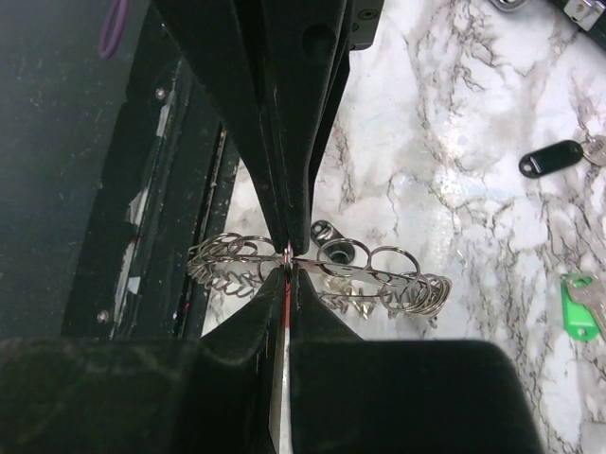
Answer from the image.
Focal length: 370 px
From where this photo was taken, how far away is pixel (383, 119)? Its depth is about 34.3 cm.
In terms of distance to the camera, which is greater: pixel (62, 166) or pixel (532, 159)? Pixel (62, 166) is further.
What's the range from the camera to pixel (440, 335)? It's about 29.3 cm away.
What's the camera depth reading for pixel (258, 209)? 35.1 cm, roughly.
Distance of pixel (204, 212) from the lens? It's roughly 36.5 cm from the lens.
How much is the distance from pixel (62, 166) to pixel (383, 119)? It's about 35.2 cm.
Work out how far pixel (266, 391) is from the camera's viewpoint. Approximately 6.5 cm.
